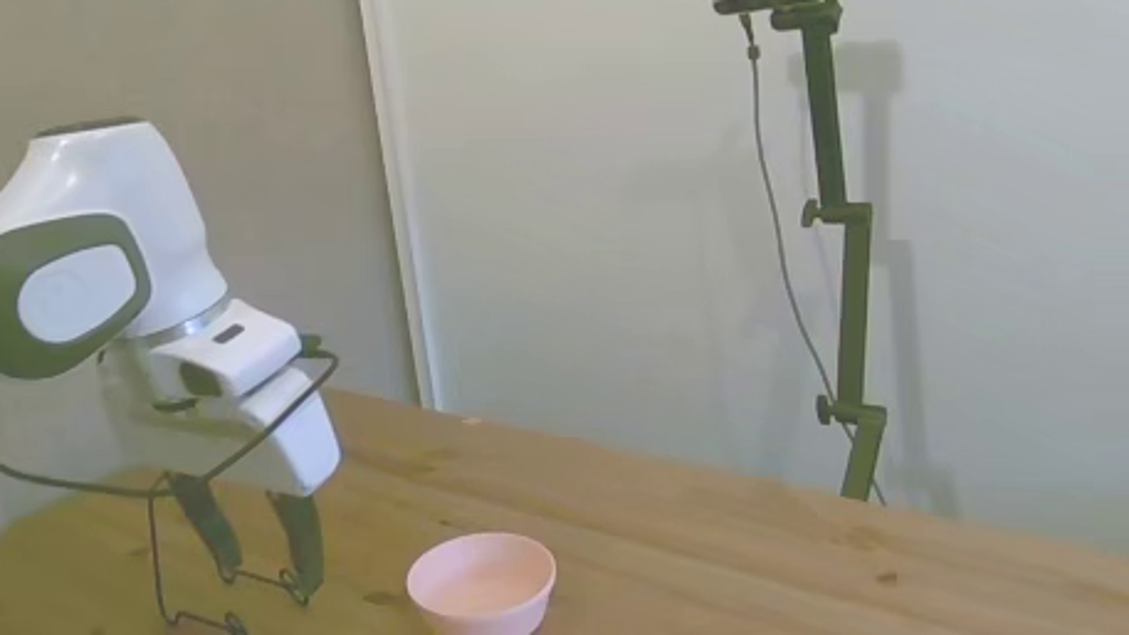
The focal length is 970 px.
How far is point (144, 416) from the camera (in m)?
0.70
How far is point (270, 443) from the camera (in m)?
0.61
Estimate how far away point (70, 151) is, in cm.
56.8
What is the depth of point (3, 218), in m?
0.54
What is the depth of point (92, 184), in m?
0.57
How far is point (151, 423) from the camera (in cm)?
69.0
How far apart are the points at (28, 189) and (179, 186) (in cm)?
9.0
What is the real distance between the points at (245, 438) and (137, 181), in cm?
17.7
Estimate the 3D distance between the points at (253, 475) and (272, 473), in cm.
2.2
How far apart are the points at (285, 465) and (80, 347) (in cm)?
14.8
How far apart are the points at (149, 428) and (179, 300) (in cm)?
13.3
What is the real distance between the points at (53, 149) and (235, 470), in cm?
23.8
